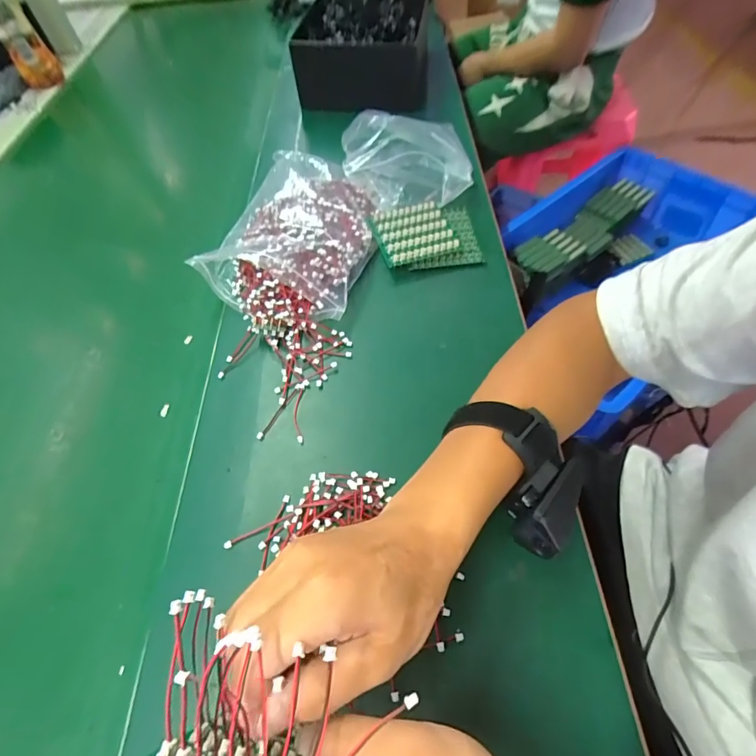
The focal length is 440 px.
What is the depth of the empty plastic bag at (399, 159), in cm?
48.5
